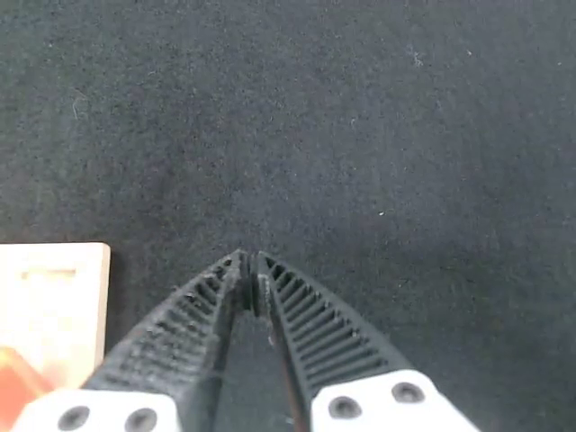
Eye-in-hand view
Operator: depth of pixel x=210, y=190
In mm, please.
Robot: Its depth is about 181 mm.
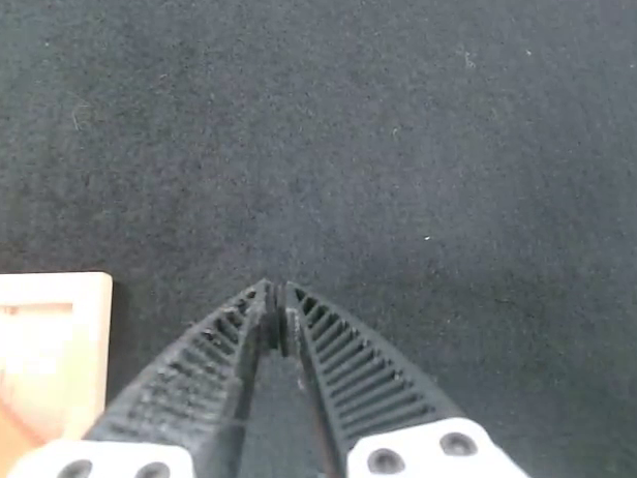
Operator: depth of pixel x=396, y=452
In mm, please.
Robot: Its depth is about 78 mm.
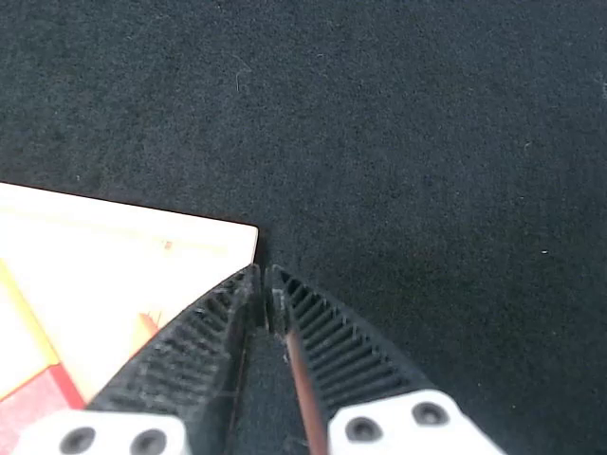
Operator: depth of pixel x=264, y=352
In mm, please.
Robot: Its depth is about 162 mm.
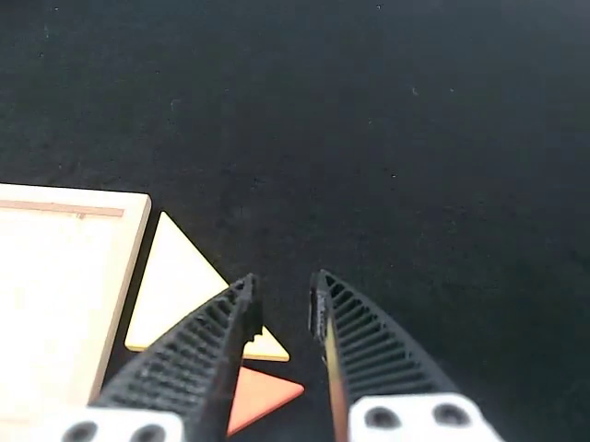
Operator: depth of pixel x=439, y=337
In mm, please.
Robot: Its depth is about 185 mm.
